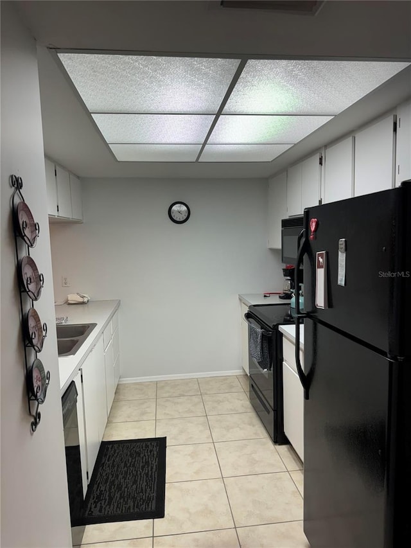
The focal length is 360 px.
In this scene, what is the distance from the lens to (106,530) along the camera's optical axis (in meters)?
2.03

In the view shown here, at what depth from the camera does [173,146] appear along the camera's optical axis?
260 centimetres

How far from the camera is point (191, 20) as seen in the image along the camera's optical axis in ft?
3.66

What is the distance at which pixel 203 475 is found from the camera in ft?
8.11

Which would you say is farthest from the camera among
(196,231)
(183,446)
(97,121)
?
(196,231)

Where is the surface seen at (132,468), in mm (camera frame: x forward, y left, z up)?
(2566, 520, -1383)

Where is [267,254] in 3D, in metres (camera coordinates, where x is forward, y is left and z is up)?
(4.27, -0.74, 0.23)

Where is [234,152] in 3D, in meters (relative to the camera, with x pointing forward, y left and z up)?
(2.83, -0.23, 0.95)

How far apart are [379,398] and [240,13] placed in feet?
4.28

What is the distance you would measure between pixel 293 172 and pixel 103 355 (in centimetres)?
230

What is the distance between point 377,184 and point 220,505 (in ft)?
6.90

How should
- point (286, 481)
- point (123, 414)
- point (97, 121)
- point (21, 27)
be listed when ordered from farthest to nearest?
point (123, 414), point (286, 481), point (97, 121), point (21, 27)

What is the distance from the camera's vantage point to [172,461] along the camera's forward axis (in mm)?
2633

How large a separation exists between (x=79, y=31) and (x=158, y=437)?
2.79 m

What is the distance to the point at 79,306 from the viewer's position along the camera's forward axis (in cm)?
373

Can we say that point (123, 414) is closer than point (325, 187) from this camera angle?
No

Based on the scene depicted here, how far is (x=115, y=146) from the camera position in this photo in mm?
2564

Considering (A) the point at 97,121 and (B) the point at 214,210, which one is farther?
(B) the point at 214,210

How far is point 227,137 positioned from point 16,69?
4.99 ft

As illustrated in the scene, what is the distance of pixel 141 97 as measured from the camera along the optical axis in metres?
1.72

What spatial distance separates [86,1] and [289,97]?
1067 mm

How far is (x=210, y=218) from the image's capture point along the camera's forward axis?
4133 millimetres

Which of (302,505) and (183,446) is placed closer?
(302,505)
